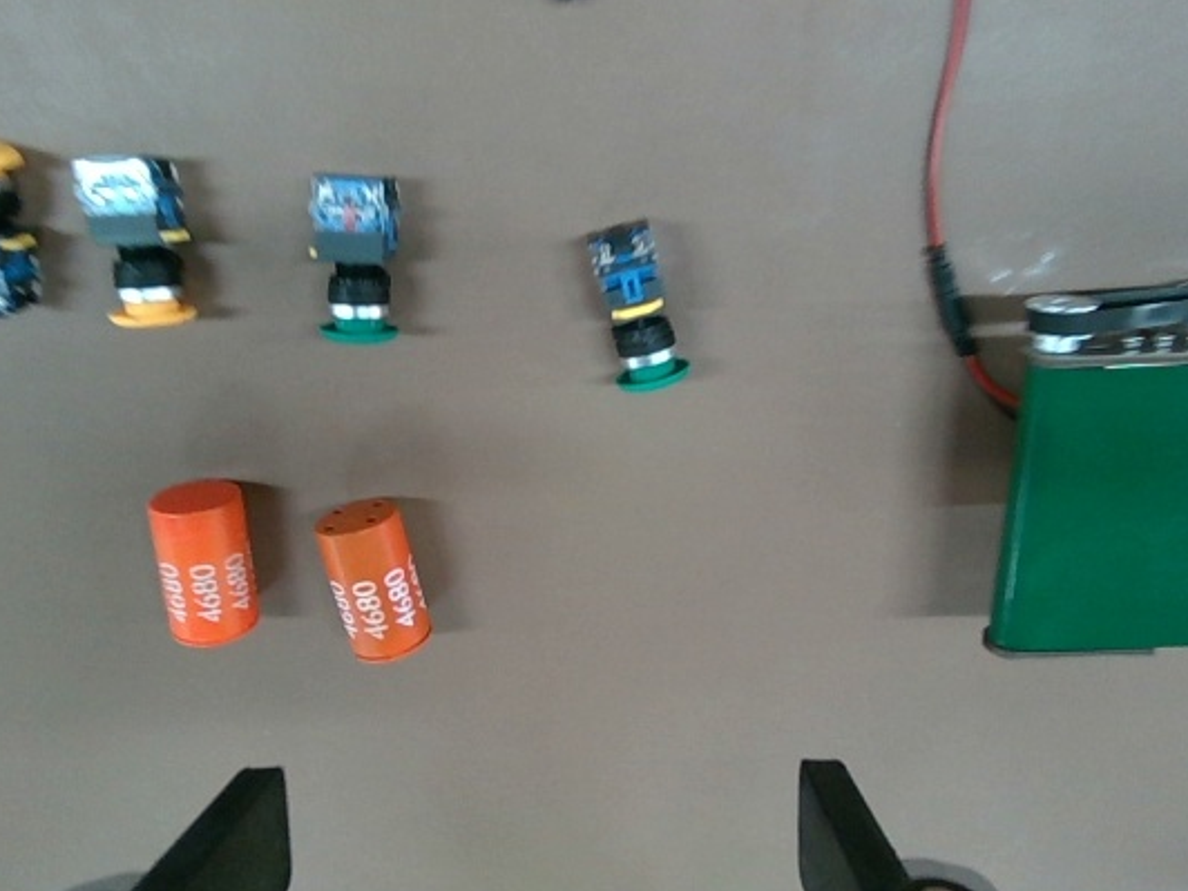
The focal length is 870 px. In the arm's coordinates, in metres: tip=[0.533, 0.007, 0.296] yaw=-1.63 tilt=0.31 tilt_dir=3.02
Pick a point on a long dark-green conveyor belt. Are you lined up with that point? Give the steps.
Long dark-green conveyor belt: at (1166, 492)
Where the gripper would land: (592, 344)
Error right in the picture ≈ 0.269 m
Error up in the picture ≈ -0.056 m
Picture right, in the arm's axes = (cos(yaw), sin(yaw)) = (cos(-1.63), sin(-1.63)) = (-0.059, -0.998)
Picture up, in the arm's axes = (-sin(yaw), cos(yaw)) = (0.998, -0.059)
Move = error right * picture right + error up * picture up = 0.269 * (-0.059, -0.998) + (-0.056) * (0.998, -0.059) = (-0.072, -0.265) m
Target = tip + move = (0.533, 0.007) + (-0.072, -0.265) = (0.461, -0.258) m
Length of the move = sqrt((-0.072)^2 + (-0.265)^2) = 0.275 m
Lined up (within 0.02 m)? 0.275 >= 0.02, so no
